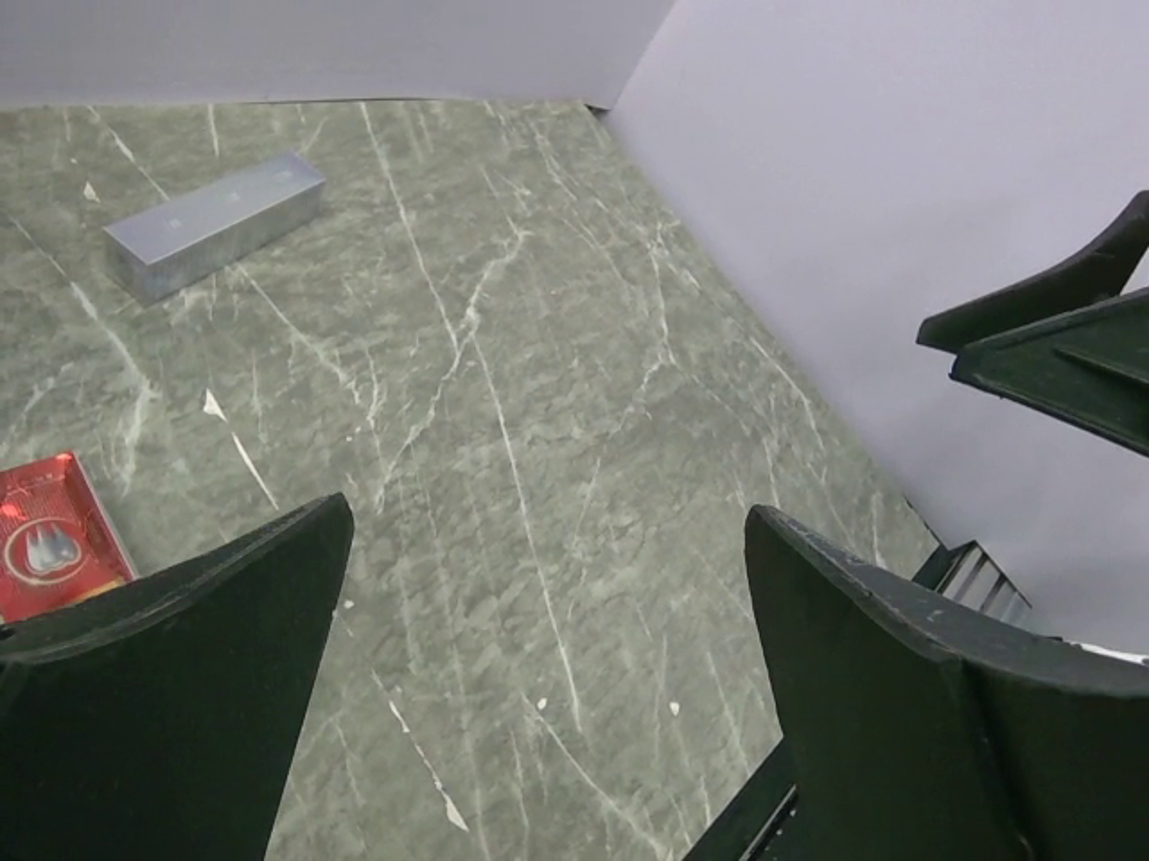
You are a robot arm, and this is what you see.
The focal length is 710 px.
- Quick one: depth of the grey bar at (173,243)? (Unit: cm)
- Roughly 46.6 centimetres.
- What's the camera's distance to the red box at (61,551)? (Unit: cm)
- 34.9 centimetres from the camera.
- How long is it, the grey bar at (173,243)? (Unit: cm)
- Estimated 17.0 centimetres.
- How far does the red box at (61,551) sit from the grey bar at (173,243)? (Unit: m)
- Somewhere around 0.221 metres.
